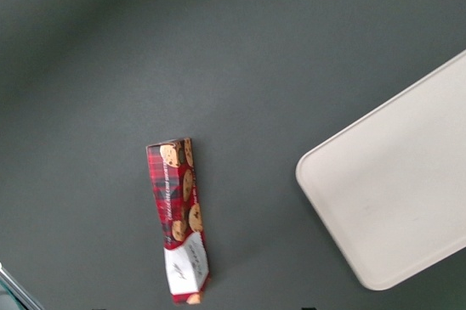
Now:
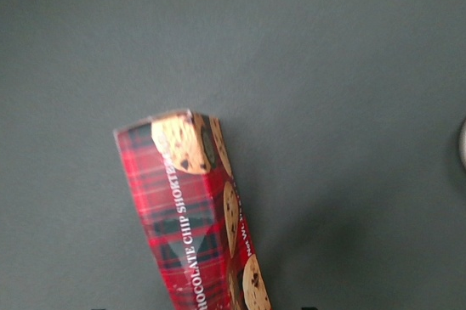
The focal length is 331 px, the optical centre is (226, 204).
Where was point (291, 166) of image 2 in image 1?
[221, 165]
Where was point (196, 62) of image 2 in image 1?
[184, 109]
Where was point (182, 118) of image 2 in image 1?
[171, 146]
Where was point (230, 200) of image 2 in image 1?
[187, 177]
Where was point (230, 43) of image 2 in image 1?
[201, 104]
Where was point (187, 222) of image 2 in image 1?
[168, 183]
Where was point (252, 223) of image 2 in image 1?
[200, 189]
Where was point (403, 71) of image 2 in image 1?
[277, 131]
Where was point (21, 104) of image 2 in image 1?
[97, 114]
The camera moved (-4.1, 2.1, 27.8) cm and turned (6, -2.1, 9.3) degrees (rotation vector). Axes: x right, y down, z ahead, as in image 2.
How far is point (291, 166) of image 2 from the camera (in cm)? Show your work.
In image 1: (221, 165)
Lens distortion: small
Without the rotation = (221, 165) rotated by (-6, 2.1, -9.3) degrees = (230, 200)
Disparity in x = 230 − 291 = -61 px
Pixels from centre = 230 − 226 = 4 px
Depth = (focal length × move right − pixels from centre × move ahead) ÷ disparity = (331 × (-4.1) − 4 × 27.8) ÷ (-61) = (-1357.1 − 111.2) ÷ (-61) = -1468.3 ÷ (-61) = 24.1 cm
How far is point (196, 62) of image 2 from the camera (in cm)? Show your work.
In image 1: (184, 109)
Lens distortion: small
Without the rotation = (184, 109) rotated by (-6, 2.1, -9.3) degrees = (185, 153)
Disparity in y = 153 − 62 = 91 px
Pixels from centre = 153 − 204 = -51 px
Depth = (focal length × move down − pixels from centre × move ahead) ÷ disparity = (331 × 2.1 − (-51) × 27.8) ÷ 91 = (695.1 − (-1417.8)) ÷ 91 = 2112.9 ÷ 91 = 23.2 cm
